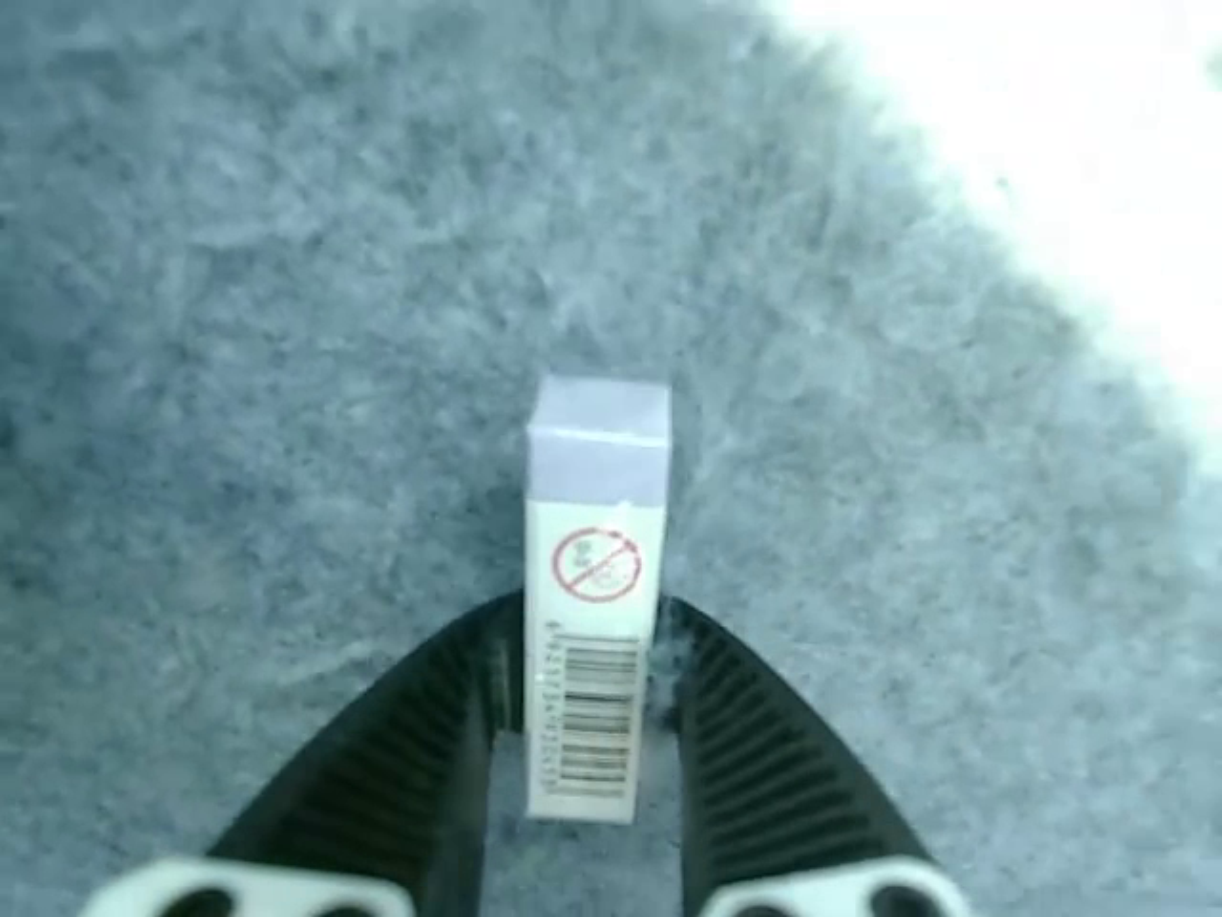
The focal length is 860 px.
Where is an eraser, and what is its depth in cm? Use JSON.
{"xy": [598, 507], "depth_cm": 9.8}
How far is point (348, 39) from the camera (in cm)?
9.6
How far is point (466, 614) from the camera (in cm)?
12.5
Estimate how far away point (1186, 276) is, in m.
0.105
